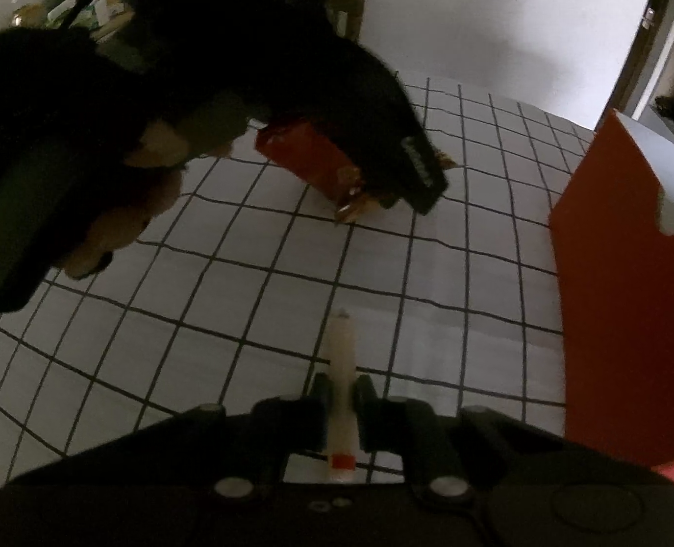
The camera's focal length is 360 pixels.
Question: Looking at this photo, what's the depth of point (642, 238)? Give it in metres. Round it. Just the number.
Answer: 0.13

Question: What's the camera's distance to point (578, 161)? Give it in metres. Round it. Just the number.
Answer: 0.32

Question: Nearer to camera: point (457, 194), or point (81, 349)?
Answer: point (81, 349)

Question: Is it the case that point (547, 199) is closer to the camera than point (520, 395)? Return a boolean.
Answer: False

